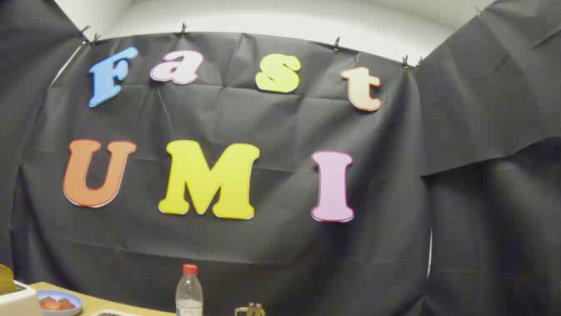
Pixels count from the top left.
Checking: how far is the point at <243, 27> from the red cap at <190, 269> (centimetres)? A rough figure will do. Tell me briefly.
Close to 135 cm.
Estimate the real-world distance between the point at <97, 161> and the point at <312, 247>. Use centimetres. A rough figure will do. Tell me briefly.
Approximately 97 cm.
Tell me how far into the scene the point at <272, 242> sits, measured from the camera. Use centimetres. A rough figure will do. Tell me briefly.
It's 93 cm away.
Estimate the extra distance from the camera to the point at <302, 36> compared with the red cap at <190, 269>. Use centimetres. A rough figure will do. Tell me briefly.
Roughly 80 cm.
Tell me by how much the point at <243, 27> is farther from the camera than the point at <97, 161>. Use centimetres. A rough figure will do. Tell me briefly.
Something like 38 cm.
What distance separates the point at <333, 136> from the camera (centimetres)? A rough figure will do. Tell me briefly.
112 cm, roughly.
